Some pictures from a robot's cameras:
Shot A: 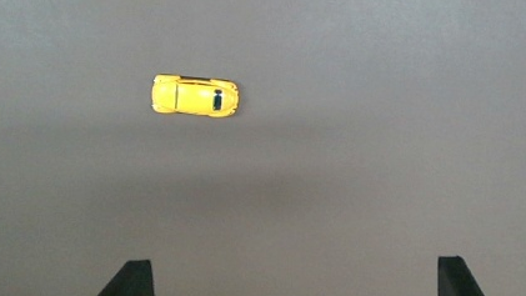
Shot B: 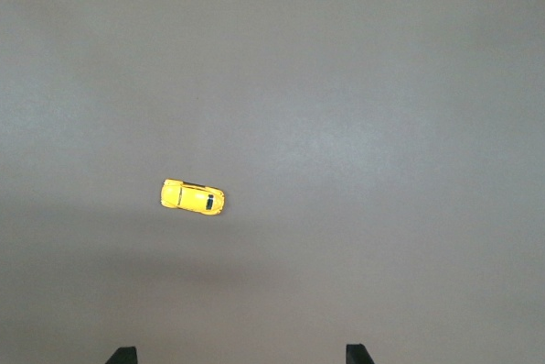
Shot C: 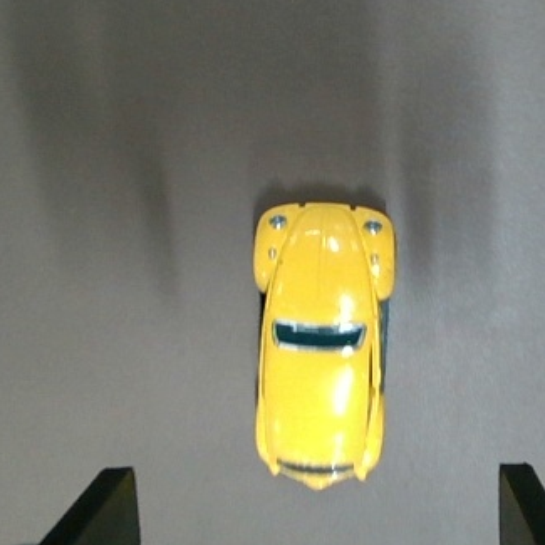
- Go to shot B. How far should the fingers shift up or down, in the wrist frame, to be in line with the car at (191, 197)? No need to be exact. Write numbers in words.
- Up fifty millimetres
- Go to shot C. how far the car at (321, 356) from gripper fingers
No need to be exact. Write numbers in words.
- Forty millimetres
